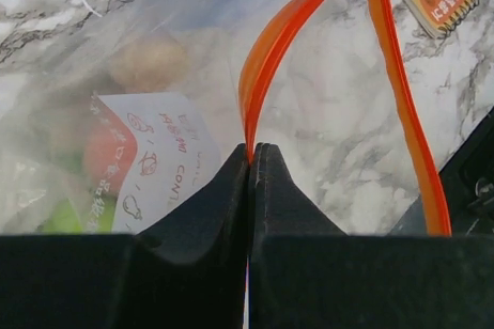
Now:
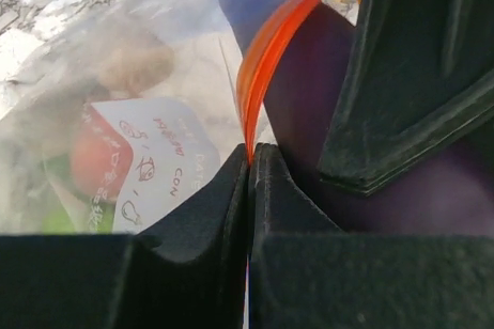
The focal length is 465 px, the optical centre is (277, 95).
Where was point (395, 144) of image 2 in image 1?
moved
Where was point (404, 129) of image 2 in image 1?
moved
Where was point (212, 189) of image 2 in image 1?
on the gripper
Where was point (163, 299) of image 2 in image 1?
on the gripper
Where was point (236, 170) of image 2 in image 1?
on the gripper
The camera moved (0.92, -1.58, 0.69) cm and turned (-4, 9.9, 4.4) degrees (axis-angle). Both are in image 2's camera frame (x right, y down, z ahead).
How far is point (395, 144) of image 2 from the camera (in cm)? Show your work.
Match in image 1: it moved, so can't triangulate
Estimated depth ~ 10.3 cm
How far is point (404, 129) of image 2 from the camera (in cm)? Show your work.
Match in image 1: it moved, so can't triangulate
Estimated depth ~ 10.4 cm
